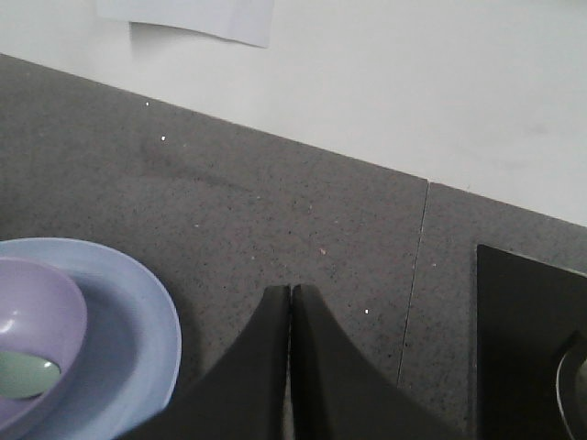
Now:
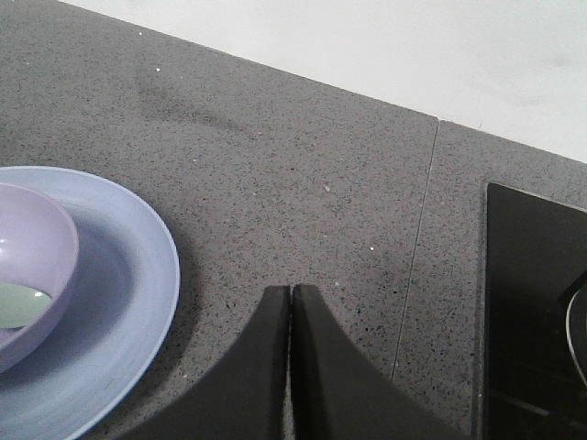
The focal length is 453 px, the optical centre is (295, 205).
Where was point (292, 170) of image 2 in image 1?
[289, 233]
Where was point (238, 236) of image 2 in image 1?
[238, 301]
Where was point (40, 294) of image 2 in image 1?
[49, 364]
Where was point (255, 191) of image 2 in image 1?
[254, 255]
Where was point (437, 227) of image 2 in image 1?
[429, 289]
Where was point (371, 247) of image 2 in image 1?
[366, 310]
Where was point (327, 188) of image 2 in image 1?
[323, 251]
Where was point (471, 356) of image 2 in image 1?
[465, 420]
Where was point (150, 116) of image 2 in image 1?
[155, 183]
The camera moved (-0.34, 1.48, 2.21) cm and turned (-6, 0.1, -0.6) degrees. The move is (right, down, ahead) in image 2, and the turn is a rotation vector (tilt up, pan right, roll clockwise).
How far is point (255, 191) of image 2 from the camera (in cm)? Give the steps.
Match in image 1: (254, 255)
Lens distortion: small
Without the rotation = (254, 255) rotated by (6, -0.1, 0.6) degrees = (253, 207)
Disparity in y = 207 - 191 = 16 px
Pixels from centre = 207 - 205 = 2 px
Depth = (focal length * move down - pixels from centre * move ahead) / disparity = (453 * 1.48 - 2 * 2.21) / 16 = (670.44 - 4.42) / 16 = 666.02 / 16 = 41.6 cm
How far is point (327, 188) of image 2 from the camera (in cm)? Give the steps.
Match in image 1: (323, 251)
Lens distortion: small
Without the rotation = (323, 251) rotated by (6, -0.1, 0.6) degrees = (322, 204)
Disparity in y = 204 - 188 = 16 px
Pixels from centre = 204 - 205 = -1 px
Depth = (focal length * move down - pixels from centre * move ahead) / disparity = (453 * 1.48 - (-1) * 2.21) / 16 = (670.44 - (-2.21)) / 16 = 672.65 / 16 = 42.0 cm
